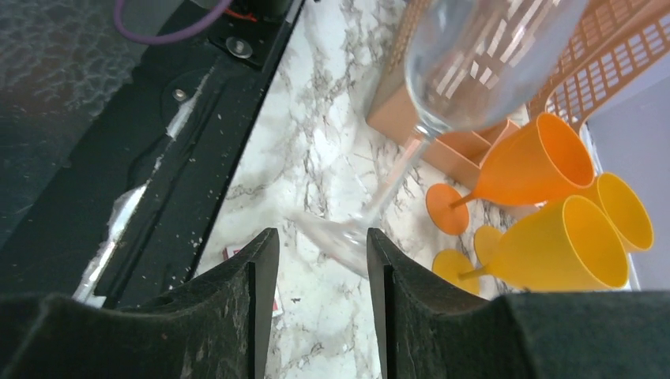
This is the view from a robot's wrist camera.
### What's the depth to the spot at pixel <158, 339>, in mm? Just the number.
49

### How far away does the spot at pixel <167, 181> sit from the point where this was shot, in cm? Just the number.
30.8

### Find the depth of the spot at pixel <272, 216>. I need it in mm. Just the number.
343

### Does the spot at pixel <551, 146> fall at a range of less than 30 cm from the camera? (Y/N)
N

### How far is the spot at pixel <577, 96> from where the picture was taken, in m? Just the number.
0.586

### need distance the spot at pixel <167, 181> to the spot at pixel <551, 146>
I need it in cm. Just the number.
39.4

